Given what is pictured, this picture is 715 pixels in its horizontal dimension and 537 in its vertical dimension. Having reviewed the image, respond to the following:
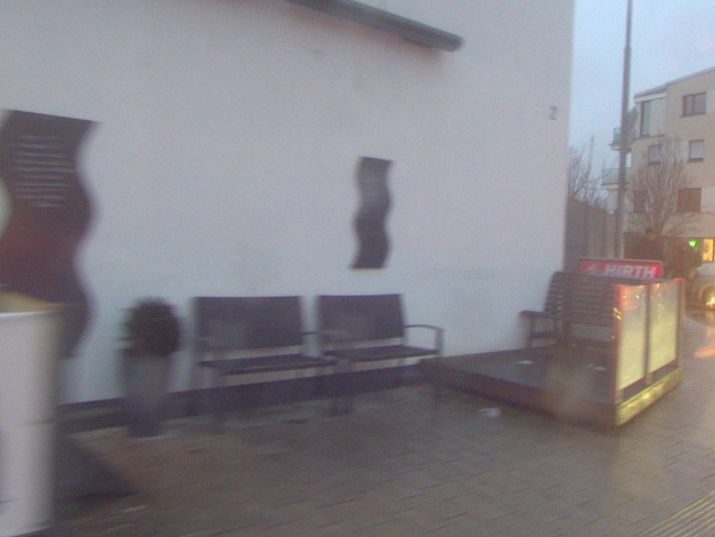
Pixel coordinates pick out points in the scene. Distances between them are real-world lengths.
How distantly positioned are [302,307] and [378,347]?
3.03 feet

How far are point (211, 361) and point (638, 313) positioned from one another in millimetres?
3548

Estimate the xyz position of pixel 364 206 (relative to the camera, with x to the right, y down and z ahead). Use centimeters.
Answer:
(7, -55, 655)

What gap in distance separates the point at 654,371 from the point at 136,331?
4.47 meters

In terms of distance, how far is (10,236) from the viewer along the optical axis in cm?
469

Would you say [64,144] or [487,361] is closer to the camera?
[64,144]

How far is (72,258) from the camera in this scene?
16.1 ft

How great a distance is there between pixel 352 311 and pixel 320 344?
42 cm

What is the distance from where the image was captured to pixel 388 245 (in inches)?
272

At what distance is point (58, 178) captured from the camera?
4852 mm

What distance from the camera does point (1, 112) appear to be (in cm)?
462

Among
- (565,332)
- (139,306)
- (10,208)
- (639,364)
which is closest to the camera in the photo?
(10,208)

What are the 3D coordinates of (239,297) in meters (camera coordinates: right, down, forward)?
(-0.94, 0.22, 5.76)

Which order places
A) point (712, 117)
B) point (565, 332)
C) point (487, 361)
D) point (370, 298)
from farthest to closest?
point (712, 117) > point (565, 332) > point (487, 361) > point (370, 298)

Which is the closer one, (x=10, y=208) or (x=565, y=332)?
(x=10, y=208)

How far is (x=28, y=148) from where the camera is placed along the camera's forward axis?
472cm

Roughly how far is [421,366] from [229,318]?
91.7 inches

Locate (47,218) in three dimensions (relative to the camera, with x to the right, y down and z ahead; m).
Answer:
(-2.07, -0.33, 4.82)

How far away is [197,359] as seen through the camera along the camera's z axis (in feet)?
18.2

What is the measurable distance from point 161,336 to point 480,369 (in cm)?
369

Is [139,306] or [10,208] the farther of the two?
[139,306]

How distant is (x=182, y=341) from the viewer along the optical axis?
5037mm

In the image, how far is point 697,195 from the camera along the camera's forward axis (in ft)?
134
